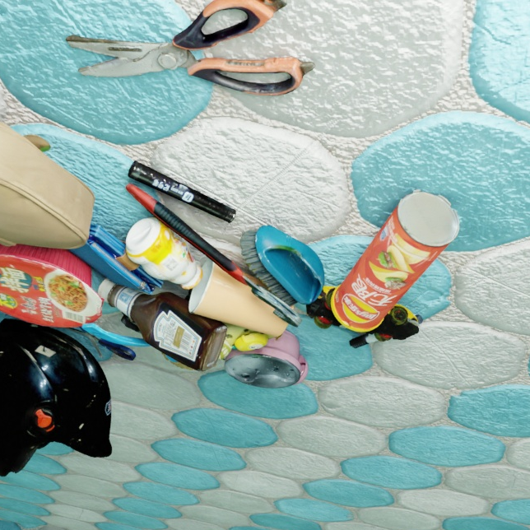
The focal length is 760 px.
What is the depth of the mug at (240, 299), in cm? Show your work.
Edges: (192, 288), (285, 329)
Real span parallel to the image plane ≈ 13.2 cm
Apparent span = √((285 − 192)² + (329 − 288)²) = 102 px
Distance = focal length × real span ÷ apparent span = 760 × 13.2 ÷ 102 = 98.4 cm
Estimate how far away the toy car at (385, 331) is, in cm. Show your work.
Edges: (307, 304), (415, 334)
Real span parallel to the image plane ≈ 15.0 cm
Apparent span = √((415 − 307)² + (334 − 304)²) = 112 px
Distance = focal length × real span ÷ apparent span = 760 × 15.0 ÷ 112 = 101.8 cm
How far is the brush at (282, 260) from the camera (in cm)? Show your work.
Edges: (248, 230), (316, 298)
Real span parallel to the image plane ≈ 11.7 cm
Apparent span = √((316 − 248)² + (298 − 230)²) = 96 px
Distance = focal length × real span ÷ apparent span = 760 × 11.7 ÷ 96 = 92.6 cm
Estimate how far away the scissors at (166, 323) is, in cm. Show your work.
Edges: (125, 315), (195, 360)
Real span parallel to the image plane ≈ 12.3 cm
Apparent span = √((195 − 125)² + (360 − 315)²) = 83 px
Distance = focal length × real span ÷ apparent span = 760 × 12.3 ÷ 83 = 112.6 cm
